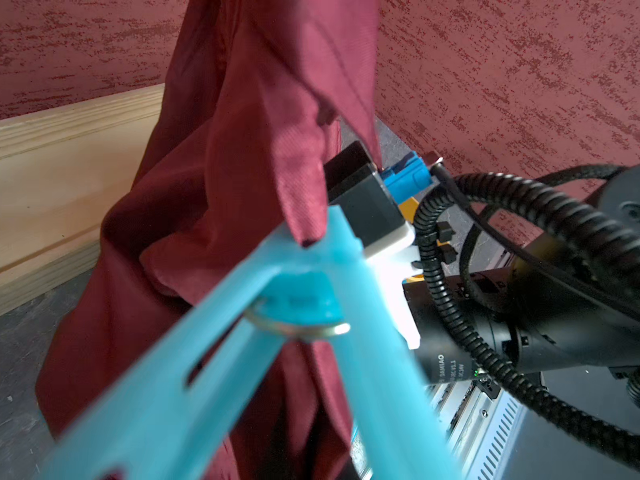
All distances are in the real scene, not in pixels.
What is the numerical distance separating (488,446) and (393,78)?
0.795 m

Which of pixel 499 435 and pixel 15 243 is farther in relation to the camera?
pixel 499 435

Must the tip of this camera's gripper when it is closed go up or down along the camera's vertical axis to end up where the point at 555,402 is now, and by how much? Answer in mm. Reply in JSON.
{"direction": "down", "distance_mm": 22}

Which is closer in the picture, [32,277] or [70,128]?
[32,277]

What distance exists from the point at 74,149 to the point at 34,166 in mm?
59

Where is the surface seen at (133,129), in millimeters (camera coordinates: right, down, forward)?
(-349, -193, 482)

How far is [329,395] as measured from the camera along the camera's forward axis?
0.247ft

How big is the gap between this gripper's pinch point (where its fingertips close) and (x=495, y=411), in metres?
0.519

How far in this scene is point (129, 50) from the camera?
17.84 inches

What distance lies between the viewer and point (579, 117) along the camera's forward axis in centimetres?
55.2

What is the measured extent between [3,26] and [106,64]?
0.122m

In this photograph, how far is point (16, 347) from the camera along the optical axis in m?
0.295

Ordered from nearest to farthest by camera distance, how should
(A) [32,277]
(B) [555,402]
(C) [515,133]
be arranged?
(B) [555,402]
(A) [32,277]
(C) [515,133]

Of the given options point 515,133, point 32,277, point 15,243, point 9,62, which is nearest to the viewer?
point 32,277

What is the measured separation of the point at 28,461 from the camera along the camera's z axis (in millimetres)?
259

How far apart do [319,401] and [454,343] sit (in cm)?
10.8

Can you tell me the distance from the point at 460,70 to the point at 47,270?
0.846 meters

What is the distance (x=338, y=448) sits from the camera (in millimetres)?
64

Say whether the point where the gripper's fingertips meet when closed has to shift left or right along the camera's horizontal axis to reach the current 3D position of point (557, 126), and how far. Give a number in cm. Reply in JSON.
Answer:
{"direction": "right", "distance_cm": 49.1}

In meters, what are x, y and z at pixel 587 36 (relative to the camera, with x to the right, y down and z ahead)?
(0.472, -0.338, 0.501)

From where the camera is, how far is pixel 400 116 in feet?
2.610

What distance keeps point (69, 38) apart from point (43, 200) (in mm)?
237

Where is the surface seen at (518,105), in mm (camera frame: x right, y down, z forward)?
(428, -274, 607)

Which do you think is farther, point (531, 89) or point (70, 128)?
point (531, 89)

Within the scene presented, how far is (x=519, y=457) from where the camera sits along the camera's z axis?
44.2 centimetres

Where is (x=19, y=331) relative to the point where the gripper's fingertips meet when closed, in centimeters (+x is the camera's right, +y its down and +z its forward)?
(-35.5, 5.3, 20.7)

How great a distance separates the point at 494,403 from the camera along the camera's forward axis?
0.470 meters
